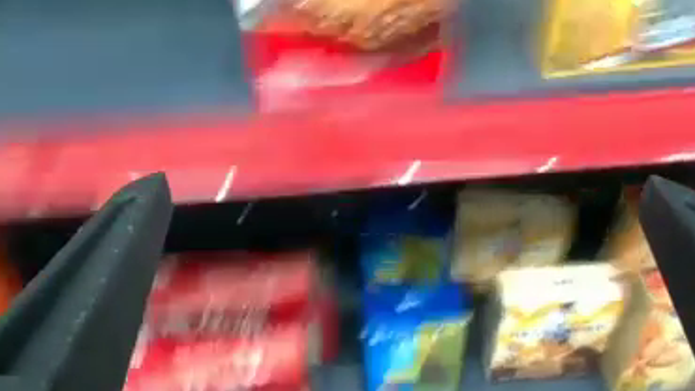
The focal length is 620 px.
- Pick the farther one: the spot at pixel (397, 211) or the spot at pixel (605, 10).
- Depth comparison of the spot at pixel (397, 211) and the spot at pixel (605, 10): the farther is the spot at pixel (397, 211).
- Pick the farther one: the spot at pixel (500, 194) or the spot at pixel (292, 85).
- Depth comparison of the spot at pixel (500, 194) and the spot at pixel (292, 85): the farther is the spot at pixel (500, 194).
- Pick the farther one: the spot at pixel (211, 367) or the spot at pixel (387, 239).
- Depth comparison of the spot at pixel (211, 367) and the spot at pixel (387, 239): the farther is the spot at pixel (387, 239).
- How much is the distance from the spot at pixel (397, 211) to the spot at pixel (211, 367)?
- Going straight from the spot at pixel (397, 211) to the spot at pixel (211, 367) covers 27.2 centimetres.
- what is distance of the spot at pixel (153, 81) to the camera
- The spot at pixel (153, 81) is at a depth of 36.1 centimetres.
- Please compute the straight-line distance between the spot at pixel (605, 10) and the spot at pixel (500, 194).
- Between the spot at pixel (605, 10) and the spot at pixel (500, 194), the distance is 36.2 centimetres.
